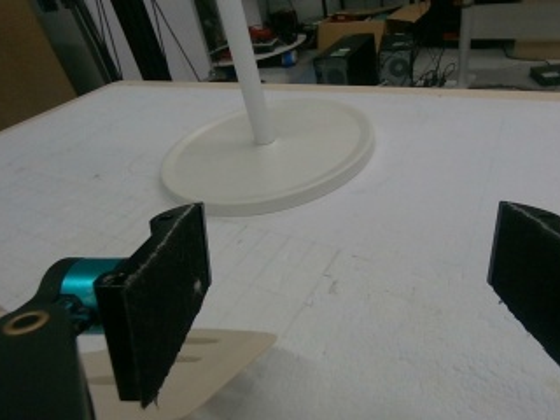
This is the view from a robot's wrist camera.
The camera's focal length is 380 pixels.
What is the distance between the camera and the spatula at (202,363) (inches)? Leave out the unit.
7.2
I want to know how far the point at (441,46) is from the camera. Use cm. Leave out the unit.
261.1
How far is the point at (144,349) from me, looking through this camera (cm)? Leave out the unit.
6.9
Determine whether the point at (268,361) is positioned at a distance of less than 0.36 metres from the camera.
yep
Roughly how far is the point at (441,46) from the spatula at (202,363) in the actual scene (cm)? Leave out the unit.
297.5
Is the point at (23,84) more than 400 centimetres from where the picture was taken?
nope
